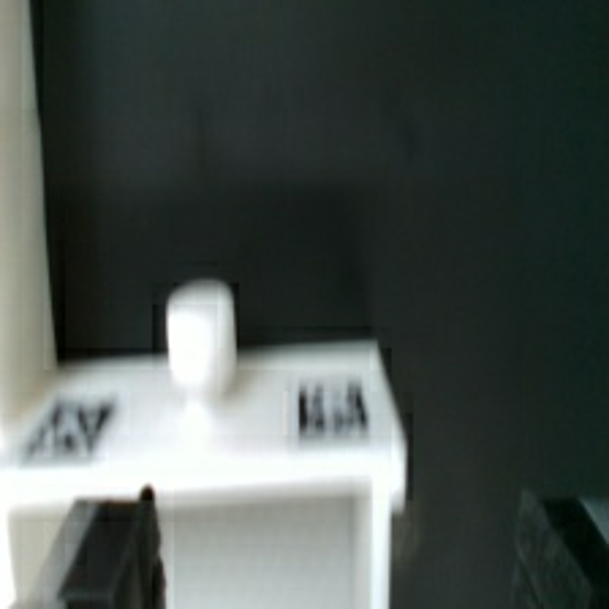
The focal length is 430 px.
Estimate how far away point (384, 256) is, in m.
0.147
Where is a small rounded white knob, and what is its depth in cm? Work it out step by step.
Pixel: (199, 341)
Endpoints: (167, 338), (235, 338)
Span in pixels = 235 − 167 = 68 px
Physical span ≈ 1.9 cm
Distance from the camera = focal length × physical span / span in pixels = 430 × 1.9 / 68 = 12.0 cm
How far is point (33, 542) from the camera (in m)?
0.140
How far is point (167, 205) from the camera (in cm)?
14.2
